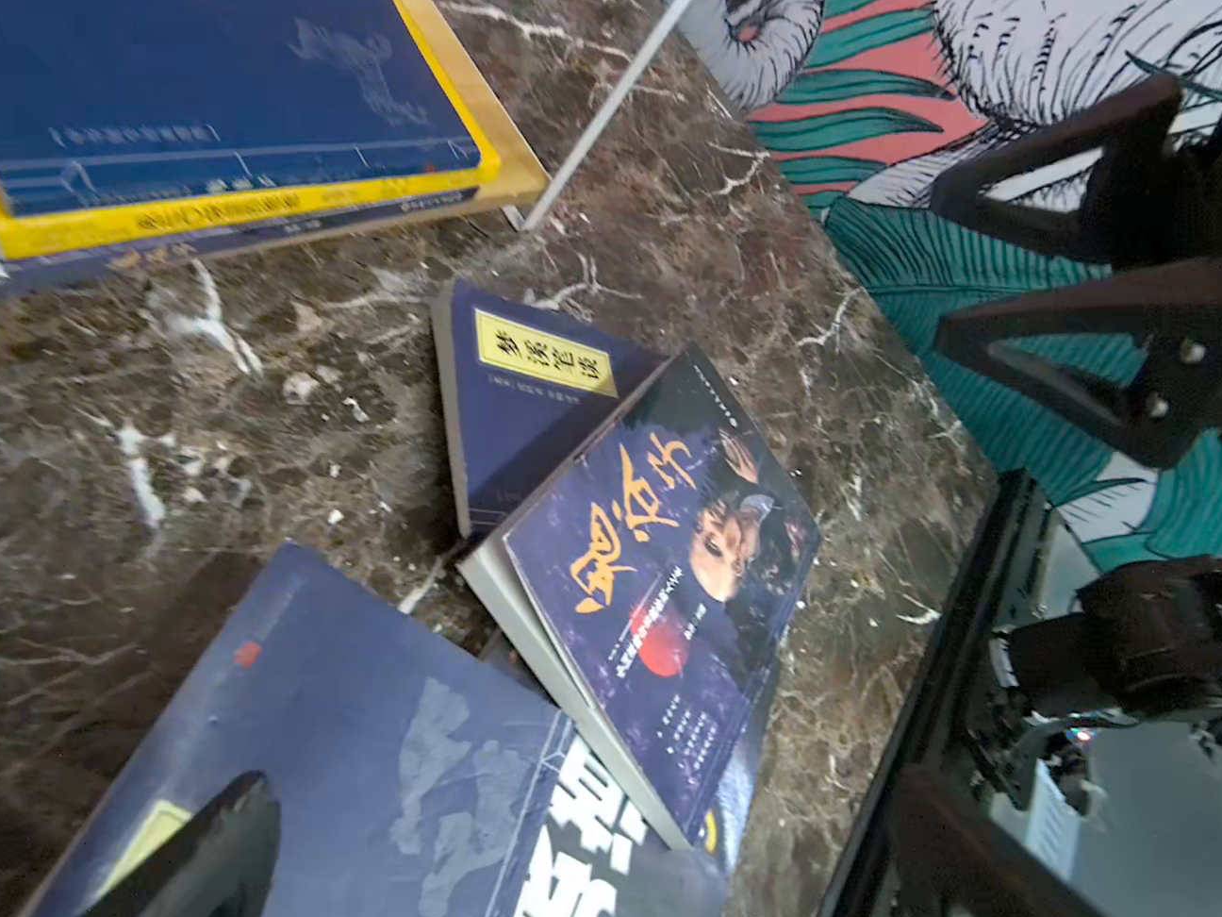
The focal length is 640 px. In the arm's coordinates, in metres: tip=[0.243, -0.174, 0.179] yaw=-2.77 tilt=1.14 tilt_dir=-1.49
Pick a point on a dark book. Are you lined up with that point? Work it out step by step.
Dark book: pixel (639, 579)
Spot straight below the gripper: (324, 860)
Offset right in the image ≈ 0.115 m
Offset up in the image ≈ 0.103 m
Image right, in the arm's axes = (cos(yaw), sin(yaw)) = (cos(-2.77), sin(-2.77)) = (-0.932, -0.363)
Image up, in the arm's axes = (-sin(yaw), cos(yaw)) = (0.363, -0.932)
Move = offset right × image right + offset up × image up = 0.115 × (-0.932, -0.363) + 0.103 × (0.363, -0.932) = (-0.070, -0.138) m
Target = tip + move = (0.243, -0.174) + (-0.070, -0.138) = (0.173, -0.312) m
Distance to move = √((-0.070)² + (-0.138)²) = 0.155 m
Lined up (within 0.02 m)? 0.155 ≥ 0.02, so no
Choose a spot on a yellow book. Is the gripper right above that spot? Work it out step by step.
Yellow book: pixel (17, 237)
Spot straight below the gripper: (324, 860)
Offset right in the image ≈ -0.131 m
Offset up in the image ≈ 0.144 m
Image right, in the arm's axes = (cos(yaw), sin(yaw)) = (cos(-2.77), sin(-2.77)) = (-0.932, -0.363)
Image up, in the arm's axes = (-sin(yaw), cos(yaw)) = (0.363, -0.932)
Move = offset right × image right + offset up × image up = -0.131 × (-0.932, -0.363) + 0.144 × (0.363, -0.932) = (0.174, -0.087) m
Target = tip + move = (0.243, -0.174) + (0.174, -0.087) = (0.417, -0.261) m
Distance to move = √(0.174² + (-0.087)²) = 0.195 m
Lined up (within 0.02 m)? 0.195 ≥ 0.02, so no
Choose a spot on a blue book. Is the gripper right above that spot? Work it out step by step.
Blue book: pixel (180, 41)
Spot straight below the gripper: (324, 860)
Offset right in the image ≈ -0.115 m
Offset up in the image ≈ 0.233 m
Image right, in the arm's axes = (cos(yaw), sin(yaw)) = (cos(-2.77), sin(-2.77)) = (-0.932, -0.363)
Image up, in the arm's axes = (-sin(yaw), cos(yaw)) = (0.363, -0.932)
Move = offset right × image right + offset up × image up = -0.115 × (-0.932, -0.363) + 0.233 × (0.363, -0.932) = (0.192, -0.175) m
Target = tip + move = (0.243, -0.174) + (0.192, -0.175) = (0.435, -0.349) m
Distance to move = √(0.192² + (-0.175)²) = 0.260 m
Lined up (within 0.02 m)? 0.260 ≥ 0.02, so no
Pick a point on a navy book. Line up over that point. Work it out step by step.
Navy book: pixel (538, 375)
Spot straight below the gripper: (324, 860)
Offset right in the image ≈ 0.068 m
Offset up in the image ≈ 0.207 m
Image right, in the arm's axes = (cos(yaw), sin(yaw)) = (cos(-2.77), sin(-2.77)) = (-0.932, -0.363)
Image up, in the arm's axes = (-sin(yaw), cos(yaw)) = (0.363, -0.932)
Move = offset right × image right + offset up × image up = 0.068 × (-0.932, -0.363) + 0.207 × (0.363, -0.932) = (0.012, -0.218) m
Target = tip + move = (0.243, -0.174) + (0.012, -0.218) = (0.255, -0.392) m
Distance to move = √(0.012² + (-0.218)²) = 0.218 m
Lined up before the move (within 0.02 m)? 0.218 ≥ 0.02, so no
